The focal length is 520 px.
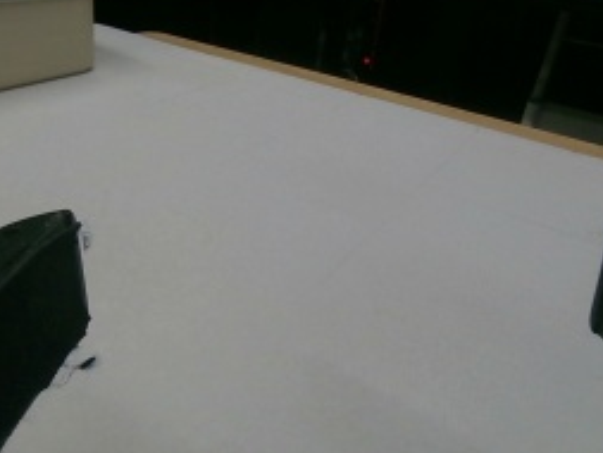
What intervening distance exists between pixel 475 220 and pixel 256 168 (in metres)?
0.14

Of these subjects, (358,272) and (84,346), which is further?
(358,272)

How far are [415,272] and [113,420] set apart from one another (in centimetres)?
15.8

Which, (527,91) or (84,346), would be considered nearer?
(84,346)

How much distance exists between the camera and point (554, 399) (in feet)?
0.67

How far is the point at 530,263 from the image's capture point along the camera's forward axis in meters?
0.28

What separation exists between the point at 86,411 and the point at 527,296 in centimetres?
20.5

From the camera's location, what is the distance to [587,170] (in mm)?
399

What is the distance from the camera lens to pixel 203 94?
46.6 cm

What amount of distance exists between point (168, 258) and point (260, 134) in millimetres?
172

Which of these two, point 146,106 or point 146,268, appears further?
point 146,106

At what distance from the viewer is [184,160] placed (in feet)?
1.14

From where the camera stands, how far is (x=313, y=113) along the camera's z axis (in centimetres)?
45.2

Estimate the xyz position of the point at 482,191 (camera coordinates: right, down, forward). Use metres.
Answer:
(0.123, -0.024, 0.353)

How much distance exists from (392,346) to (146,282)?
0.11 meters

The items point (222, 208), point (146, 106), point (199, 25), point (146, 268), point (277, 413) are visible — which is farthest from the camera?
point (199, 25)

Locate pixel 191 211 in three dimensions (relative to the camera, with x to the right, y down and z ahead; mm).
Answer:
(-62, -9, 294)

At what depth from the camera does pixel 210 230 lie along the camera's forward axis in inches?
11.03

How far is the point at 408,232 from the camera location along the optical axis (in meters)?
0.30

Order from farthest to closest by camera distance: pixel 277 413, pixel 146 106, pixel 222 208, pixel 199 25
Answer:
pixel 199 25
pixel 146 106
pixel 222 208
pixel 277 413

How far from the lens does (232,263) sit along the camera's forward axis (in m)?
0.26

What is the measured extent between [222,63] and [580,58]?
1.31 meters

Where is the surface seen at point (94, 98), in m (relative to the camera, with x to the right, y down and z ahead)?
(-0.175, -0.108, 0.431)
